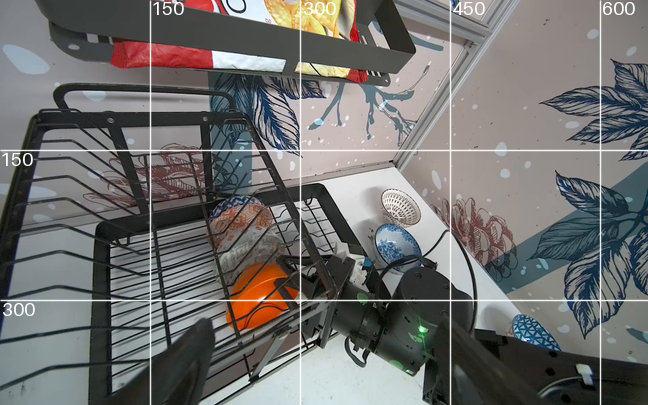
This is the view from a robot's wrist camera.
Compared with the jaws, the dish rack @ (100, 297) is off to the left.
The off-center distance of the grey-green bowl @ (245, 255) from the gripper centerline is 11.4 centimeters left.
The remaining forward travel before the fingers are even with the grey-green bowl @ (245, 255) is 21.3 centimeters.
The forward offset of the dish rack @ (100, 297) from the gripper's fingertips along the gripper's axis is 16.0 centimeters.
